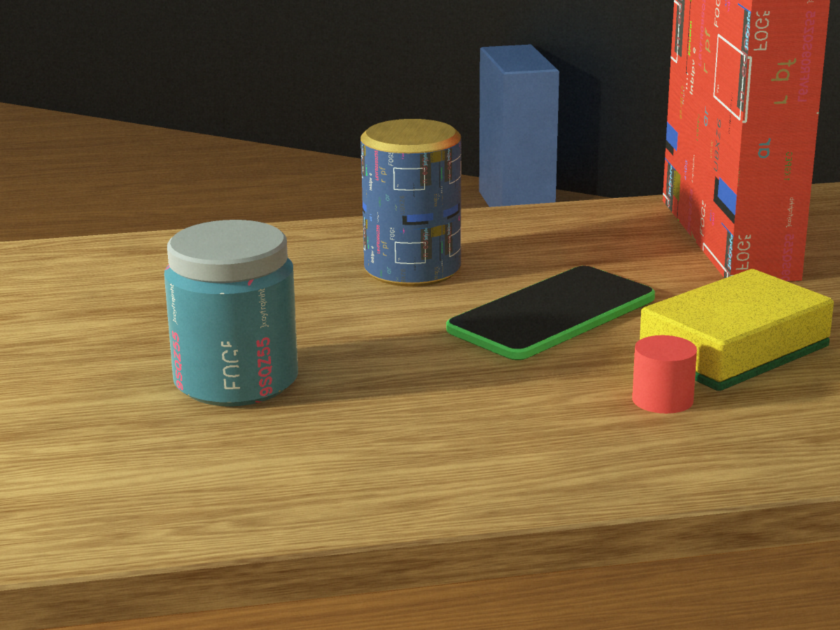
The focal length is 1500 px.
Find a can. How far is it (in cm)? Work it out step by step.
Position in the image: (411, 201)
Edge pixels: (410, 119), (410, 286)
Size in pixels = 286 - 119 = 167 px
Real size ~ 12.6 cm
Depth = focal length * real size / size in pixels = 1500 * 12.6 / 167 = 113.2 cm
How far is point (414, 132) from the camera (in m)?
1.106
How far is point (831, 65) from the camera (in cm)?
324.0
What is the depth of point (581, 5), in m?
3.460
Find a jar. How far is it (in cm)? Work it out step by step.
Position in the image: (231, 312)
Edge pixels: (225, 220), (237, 405)
Size in pixels = sqrt((237 - 225)**2 + (405 - 220)**2) = 185 px
Real size ~ 11.9 cm
Depth = focal length * real size / size in pixels = 1500 * 11.9 / 185 = 96.5 cm
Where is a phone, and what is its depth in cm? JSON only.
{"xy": [549, 312], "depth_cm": 105.6}
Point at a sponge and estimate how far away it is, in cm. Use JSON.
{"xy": [743, 325], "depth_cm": 96.8}
